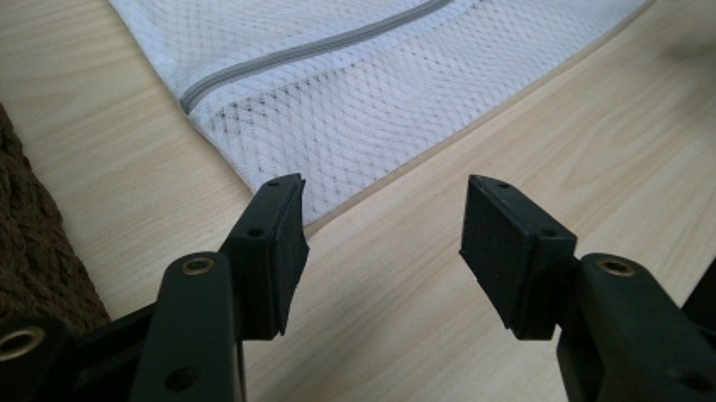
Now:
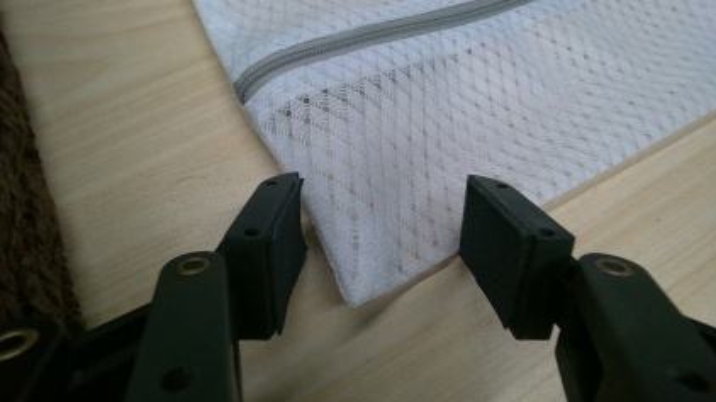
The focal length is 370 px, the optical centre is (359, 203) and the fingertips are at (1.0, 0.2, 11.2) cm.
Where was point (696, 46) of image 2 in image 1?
[509, 51]
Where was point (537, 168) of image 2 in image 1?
[404, 137]
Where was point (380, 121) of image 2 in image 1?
[290, 115]
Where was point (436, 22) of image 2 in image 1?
[328, 46]
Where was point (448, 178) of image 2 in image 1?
[345, 151]
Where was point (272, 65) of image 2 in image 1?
[207, 84]
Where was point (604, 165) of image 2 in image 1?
[450, 131]
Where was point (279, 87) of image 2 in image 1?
[214, 98]
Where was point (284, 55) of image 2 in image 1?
[215, 76]
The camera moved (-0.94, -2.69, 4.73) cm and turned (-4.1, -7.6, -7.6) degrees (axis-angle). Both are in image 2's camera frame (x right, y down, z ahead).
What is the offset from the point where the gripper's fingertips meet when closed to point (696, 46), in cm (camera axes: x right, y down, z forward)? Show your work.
In image 1: (509, 51)
Lens distortion: small
With the camera's turn undone = (509, 51) rotated by (4.1, 7.6, 7.6) degrees = (599, 34)
Disparity in x = 599 − 696 = -97 px
Pixels from centre = 599 − 359 = 240 px
Depth = (focal length × move right − pixels from centre × move ahead) ÷ disparity = (370 × (-0.94) − 240 × 4.73) ÷ (-97) = (-347.8 − 1135.2) ÷ (-97) = -1483 ÷ (-97) = 15.3 cm
Right of the camera = (x − centre x) × depth ÷ focal length = (696 − 359) × 15.3 ÷ 370 = 13.9 cm
Down from the camera = (y − centre y) × depth ÷ focal length = (46 − 203) × 15.3 ÷ 370 = -6.5 cm
From the fingertips = (right, down, depth) − fingertips = (13.9, -6.5, 15.3) − (1.0, 0.2, 11.2) = (12.9, -6.7, 4.1) cm
Would closing now pinch that exact spot? no
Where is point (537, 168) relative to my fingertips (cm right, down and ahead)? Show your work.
In image 1: (404, 137)
Lens distortion: small
With the camera's turn undone = (404, 137) rotated by (4.1, 7.6, 7.6) degrees = (467, 117)
Disparity in x = 467 − 537 = -70 px
Pixels from centre = 467 − 359 = 108 px
Depth = (focal length × move right − pixels from centre × move ahead) ÷ disparity = (370 × (-0.94) − 108 × 4.73) ÷ (-70) = (-347.8 − 510.84) ÷ (-70) = -858.64 ÷ (-70) = 12.3 cm
Right of the camera = (x − centre x) × depth ÷ focal length = (537 − 359) × 12.3 ÷ 370 = 5.9 cm
Down from the camera = (y − centre y) × depth ÷ focal length = (168 − 203) × 12.3 ÷ 370 = -1.2 cm
From the fingertips = (right, down, depth) − fingertips = (5.9, -1.2, 12.3) − (1.0, 0.2, 11.2) = (4.9, -1.4, 1.1) cm
Would closing now pinch that exact spot? no
